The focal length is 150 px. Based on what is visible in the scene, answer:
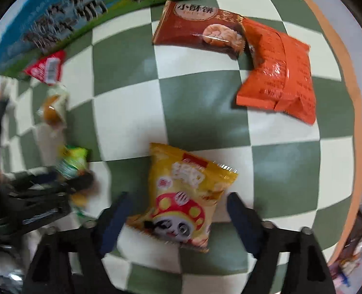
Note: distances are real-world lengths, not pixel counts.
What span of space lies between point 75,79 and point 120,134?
0.103 meters

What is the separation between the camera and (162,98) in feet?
0.437

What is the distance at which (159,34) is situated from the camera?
0.382ft

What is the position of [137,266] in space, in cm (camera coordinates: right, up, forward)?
(-6.0, -16.7, 15.3)

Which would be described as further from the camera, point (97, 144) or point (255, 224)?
point (97, 144)

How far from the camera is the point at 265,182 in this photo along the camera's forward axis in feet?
0.416

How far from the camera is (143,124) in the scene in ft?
0.457

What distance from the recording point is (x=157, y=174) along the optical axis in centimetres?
12.2

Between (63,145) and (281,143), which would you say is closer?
(281,143)

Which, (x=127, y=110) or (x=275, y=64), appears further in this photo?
(x=127, y=110)

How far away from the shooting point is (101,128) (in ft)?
0.477

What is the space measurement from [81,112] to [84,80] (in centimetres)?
3.9

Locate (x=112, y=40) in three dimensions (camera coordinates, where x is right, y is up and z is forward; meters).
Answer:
(-0.078, 0.126, 0.128)

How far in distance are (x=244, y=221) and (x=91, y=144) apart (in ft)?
0.548

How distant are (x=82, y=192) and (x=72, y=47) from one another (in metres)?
0.205

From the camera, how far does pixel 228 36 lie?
0.109 m

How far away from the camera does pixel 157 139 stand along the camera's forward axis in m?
0.140
